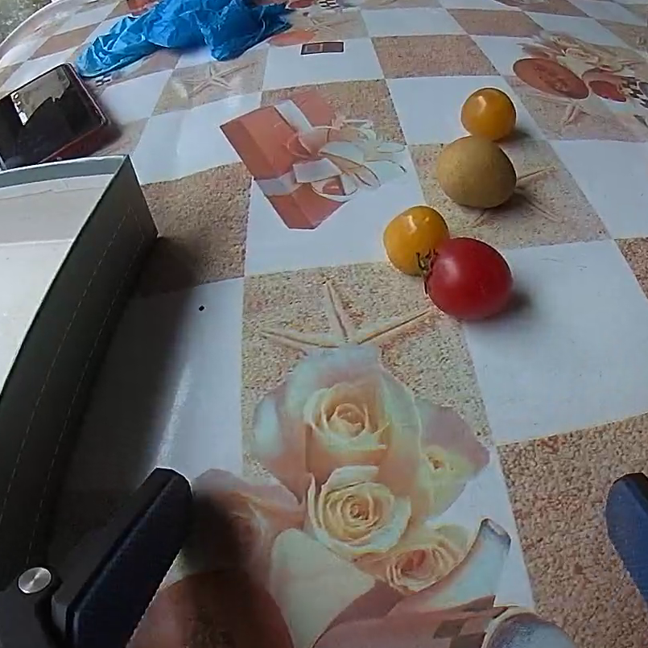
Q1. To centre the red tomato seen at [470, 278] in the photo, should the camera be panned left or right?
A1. right

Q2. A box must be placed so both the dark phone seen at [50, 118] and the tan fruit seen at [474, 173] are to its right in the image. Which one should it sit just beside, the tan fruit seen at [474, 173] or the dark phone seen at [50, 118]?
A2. the dark phone

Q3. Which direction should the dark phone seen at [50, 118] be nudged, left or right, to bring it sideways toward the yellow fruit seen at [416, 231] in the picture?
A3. right

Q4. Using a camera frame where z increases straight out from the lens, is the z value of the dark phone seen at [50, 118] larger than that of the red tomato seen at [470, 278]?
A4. yes

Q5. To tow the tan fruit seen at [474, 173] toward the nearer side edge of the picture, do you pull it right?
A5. yes

